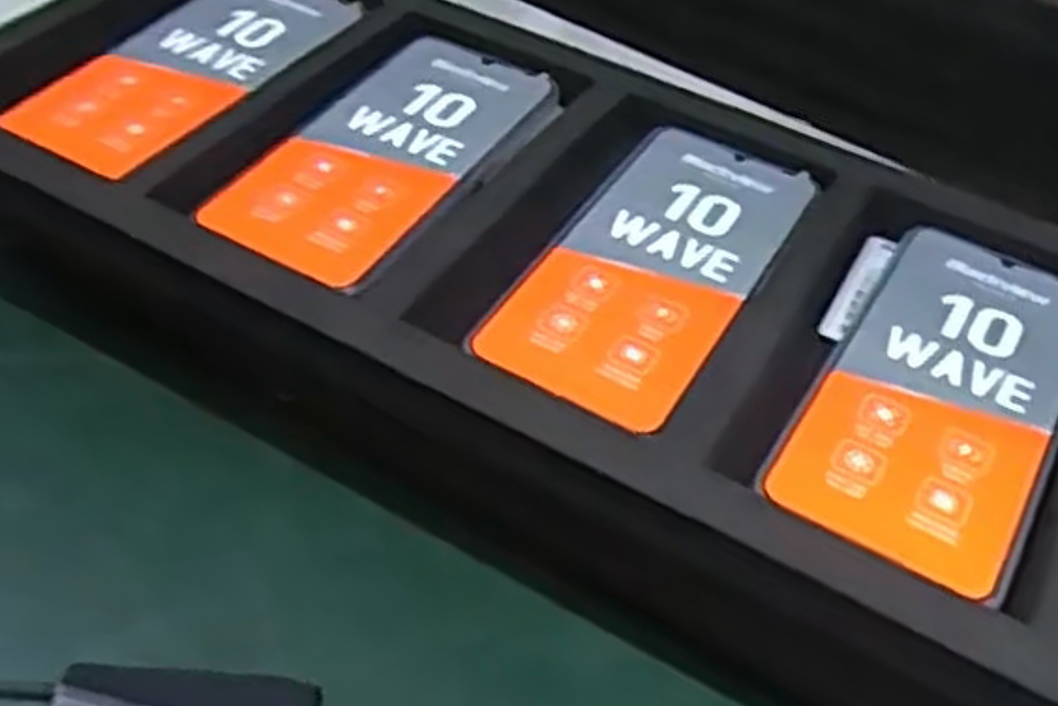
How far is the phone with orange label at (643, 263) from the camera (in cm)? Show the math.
Edges: (725, 147), (556, 398)
Actual span ≈ 11.8 cm
Span in pixels = √((725 − 556)² + (398 − 147)²) = 303 px
Focal length ≈ 1230 px
Depth = focal length × actual span / span in pixels = 1230 × 11.8 / 303 = 47.9 cm
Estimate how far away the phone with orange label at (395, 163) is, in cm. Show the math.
Edges: (194, 219), (552, 83)
Actual span ≈ 16.2 cm
Span in pixels = √((552 − 194)² + (219 − 83)²) = 383 px
Depth = focal length × actual span / span in pixels = 1230 × 16.2 / 383 = 52.0 cm
